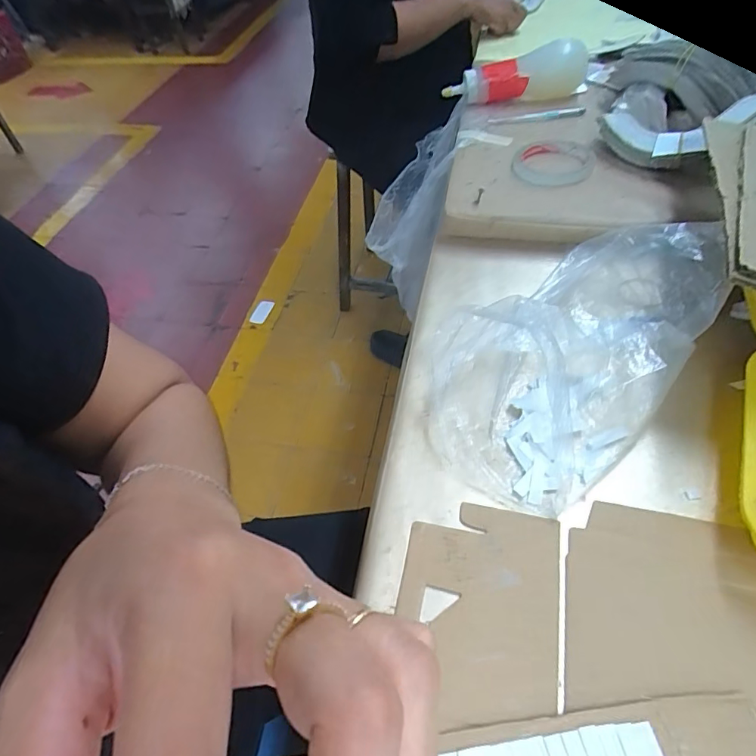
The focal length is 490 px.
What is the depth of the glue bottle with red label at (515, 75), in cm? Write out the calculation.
Edges: (442, 96), (587, 49)
True size ≈ 23.0 cm
Apparent size = √((587 - 442)² + (96 - 49)²) = 152 px
Depth = focal length × true size / apparent size = 490 × 23.0 / 152 = 74.1 cm
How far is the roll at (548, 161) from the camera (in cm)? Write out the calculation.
Edges: (511, 164), (594, 164)
True size ≈ 10.6 cm
Apparent size = 594 - 511 = 83 px
Depth = focal length × true size / apparent size = 490 × 10.6 / 83 = 62.6 cm
